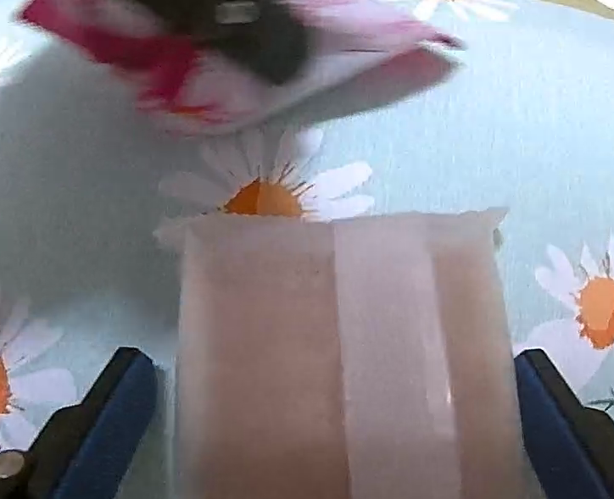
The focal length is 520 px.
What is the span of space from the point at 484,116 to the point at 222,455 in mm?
123

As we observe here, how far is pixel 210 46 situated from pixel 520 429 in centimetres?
10.8

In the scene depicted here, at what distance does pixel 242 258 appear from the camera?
0.11m

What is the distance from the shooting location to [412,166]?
5.70 inches

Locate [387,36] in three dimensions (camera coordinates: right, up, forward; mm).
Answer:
(22, 58, 133)

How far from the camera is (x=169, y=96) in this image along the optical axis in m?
0.13

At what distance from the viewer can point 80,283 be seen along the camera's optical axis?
5.29 inches

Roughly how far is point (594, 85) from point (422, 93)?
6.5 centimetres

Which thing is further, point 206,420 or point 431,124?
point 431,124

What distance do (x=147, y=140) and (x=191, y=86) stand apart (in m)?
0.04

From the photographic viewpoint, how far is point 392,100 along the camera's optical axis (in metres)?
0.16

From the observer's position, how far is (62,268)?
0.14 m

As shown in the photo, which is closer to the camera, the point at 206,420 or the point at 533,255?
the point at 206,420

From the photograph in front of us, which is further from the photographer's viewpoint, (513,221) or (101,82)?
(101,82)

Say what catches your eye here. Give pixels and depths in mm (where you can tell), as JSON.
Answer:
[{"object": "light-blue daisy-print cloth", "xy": [539, 150], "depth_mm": 145}, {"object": "brownish filling", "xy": [336, 432]}]

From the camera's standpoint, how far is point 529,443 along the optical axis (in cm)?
9.1

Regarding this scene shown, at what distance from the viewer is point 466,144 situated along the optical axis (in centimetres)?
14.7

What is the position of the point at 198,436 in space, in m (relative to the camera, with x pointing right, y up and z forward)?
(-0.021, -0.036, 0.094)
